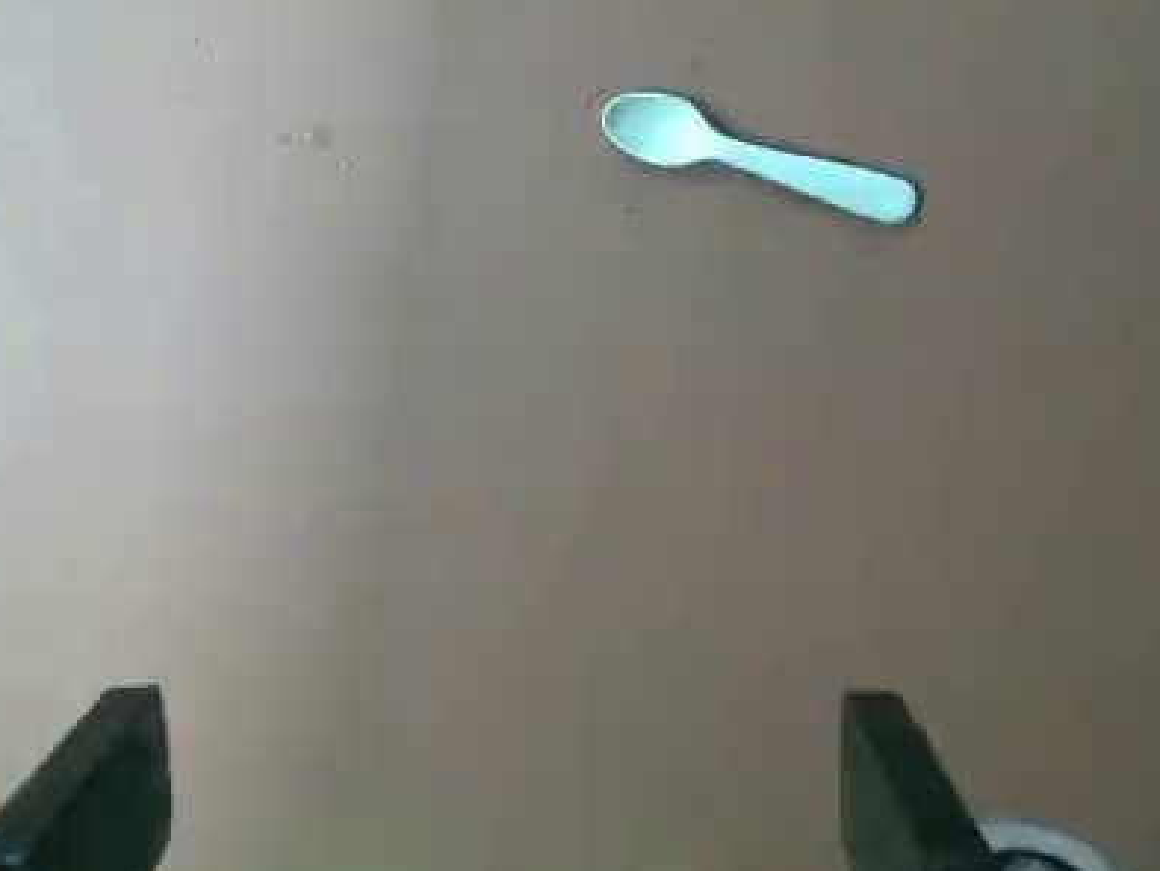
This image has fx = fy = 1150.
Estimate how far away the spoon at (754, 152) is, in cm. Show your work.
Real span ≈ 15.8 cm
Edge pixels: (602, 114), (920, 195)
Span in the image = √((920 − 602)² + (195 − 114)²) = 328 px
Depth = focal length × real span ÷ span in the image = 1150 × 15.8 ÷ 328 = 55.4 cm
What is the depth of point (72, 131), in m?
0.555
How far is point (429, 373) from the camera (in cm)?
58.0
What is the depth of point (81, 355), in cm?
58.2
